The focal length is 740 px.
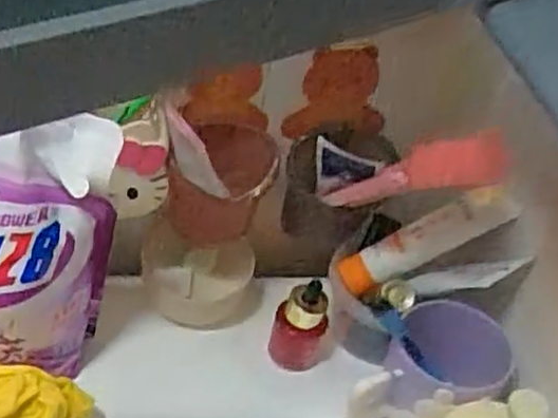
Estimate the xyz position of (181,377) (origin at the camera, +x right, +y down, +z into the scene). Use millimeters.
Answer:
(-91, 156, 683)

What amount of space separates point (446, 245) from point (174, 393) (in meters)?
0.271

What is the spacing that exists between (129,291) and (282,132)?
212 mm

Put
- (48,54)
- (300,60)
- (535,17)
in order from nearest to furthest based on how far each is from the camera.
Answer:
(48,54) < (535,17) < (300,60)

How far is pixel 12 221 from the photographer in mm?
540

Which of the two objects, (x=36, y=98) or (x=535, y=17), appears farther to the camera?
(x=535, y=17)

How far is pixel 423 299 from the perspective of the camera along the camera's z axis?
680mm

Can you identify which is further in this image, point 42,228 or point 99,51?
point 42,228

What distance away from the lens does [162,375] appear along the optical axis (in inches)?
26.68

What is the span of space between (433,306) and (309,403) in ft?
0.450

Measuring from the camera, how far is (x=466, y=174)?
1.961 feet

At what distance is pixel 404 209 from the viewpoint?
711 mm

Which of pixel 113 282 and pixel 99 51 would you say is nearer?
pixel 99 51

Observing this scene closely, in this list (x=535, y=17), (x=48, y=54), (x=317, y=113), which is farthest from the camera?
(x=317, y=113)

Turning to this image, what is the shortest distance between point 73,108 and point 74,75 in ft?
0.077

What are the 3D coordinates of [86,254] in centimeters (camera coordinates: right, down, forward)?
(-15.4, 3.7, 58.1)

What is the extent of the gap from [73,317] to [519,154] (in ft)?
1.245

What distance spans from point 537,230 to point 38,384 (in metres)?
0.414

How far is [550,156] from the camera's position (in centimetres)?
64.0

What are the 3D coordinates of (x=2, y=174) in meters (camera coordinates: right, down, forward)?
(-0.206, -0.026, 0.530)

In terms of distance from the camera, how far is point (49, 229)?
0.546 m

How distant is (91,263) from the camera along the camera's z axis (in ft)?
1.982

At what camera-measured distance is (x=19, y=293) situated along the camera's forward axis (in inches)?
22.08
